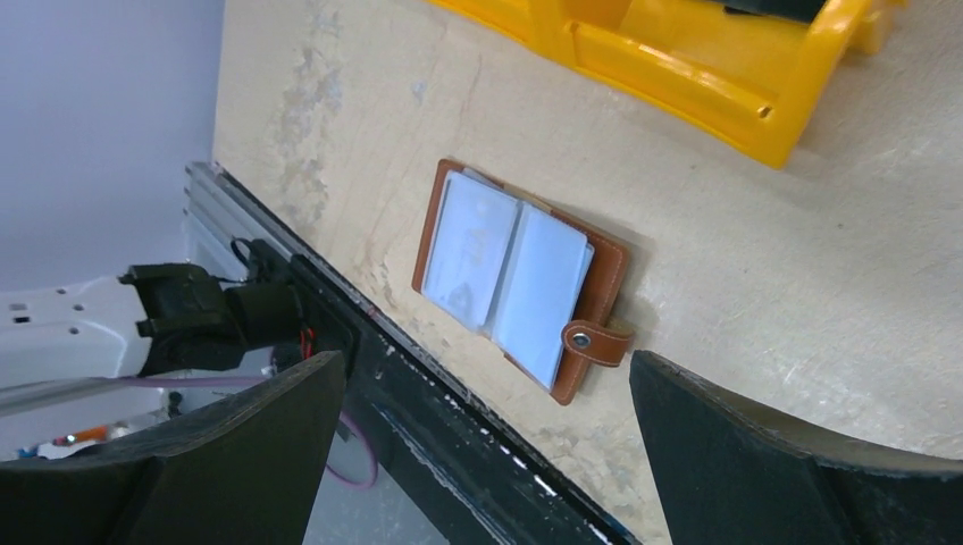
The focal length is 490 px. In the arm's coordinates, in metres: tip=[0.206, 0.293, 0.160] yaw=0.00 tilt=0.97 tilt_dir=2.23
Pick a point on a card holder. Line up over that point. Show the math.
Card holder: pixel (596, 335)
Spot straight below the gripper: (672, 307)
Error right in the picture ≈ -0.027 m
Error up in the picture ≈ -0.014 m
Picture right, in the arm's axes = (cos(yaw), sin(yaw)) = (cos(0.00), sin(0.00)) = (1.000, 0.000)
Picture up, in the arm's axes = (-sin(yaw), cos(yaw)) = (0.000, 1.000)
Move = error right × picture right + error up × picture up = -0.027 × (1.000, 0.000) + (-0.014) × (0.000, 1.000) = (-0.027, -0.014) m
Target = tip + move = (0.206, 0.293) + (-0.027, -0.014) = (0.179, 0.279) m
Distance to move = √((-0.027)² + (-0.014)²) = 0.030 m
Lined up to begin with (within 0.02 m)? 0.030 ≥ 0.02, so no
